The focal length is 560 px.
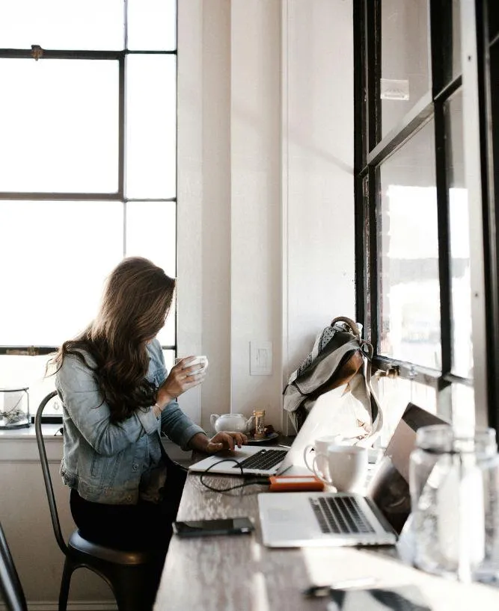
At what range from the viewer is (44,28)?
260cm

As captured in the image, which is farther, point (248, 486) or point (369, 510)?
point (248, 486)

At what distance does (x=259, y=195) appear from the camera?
234cm

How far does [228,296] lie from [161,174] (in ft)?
2.10

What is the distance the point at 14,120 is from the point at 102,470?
1.72 meters

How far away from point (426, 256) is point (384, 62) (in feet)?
2.79

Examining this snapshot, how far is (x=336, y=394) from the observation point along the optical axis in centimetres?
181

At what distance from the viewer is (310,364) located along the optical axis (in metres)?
1.99

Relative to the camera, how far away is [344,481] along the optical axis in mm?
1242

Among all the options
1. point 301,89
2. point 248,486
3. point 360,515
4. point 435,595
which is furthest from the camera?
point 301,89

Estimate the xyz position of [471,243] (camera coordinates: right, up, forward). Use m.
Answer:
(0.44, 0.12, 1.10)

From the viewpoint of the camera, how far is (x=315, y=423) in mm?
1642

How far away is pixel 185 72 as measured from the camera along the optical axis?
245cm

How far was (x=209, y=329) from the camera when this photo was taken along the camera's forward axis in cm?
243

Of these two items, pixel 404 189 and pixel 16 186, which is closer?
pixel 404 189

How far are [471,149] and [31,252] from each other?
80.5 inches

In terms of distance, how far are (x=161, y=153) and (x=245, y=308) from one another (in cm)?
83

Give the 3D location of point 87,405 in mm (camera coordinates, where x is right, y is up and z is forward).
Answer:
(-488, -304, 1688)

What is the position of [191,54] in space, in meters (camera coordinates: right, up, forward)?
(-0.26, 1.10, 2.45)

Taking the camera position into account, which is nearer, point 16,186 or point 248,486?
point 248,486

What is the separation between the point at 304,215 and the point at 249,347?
0.59 meters

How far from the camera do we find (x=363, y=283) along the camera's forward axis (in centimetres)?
224

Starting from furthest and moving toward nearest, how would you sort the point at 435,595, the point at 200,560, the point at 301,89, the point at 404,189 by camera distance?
the point at 301,89, the point at 404,189, the point at 200,560, the point at 435,595
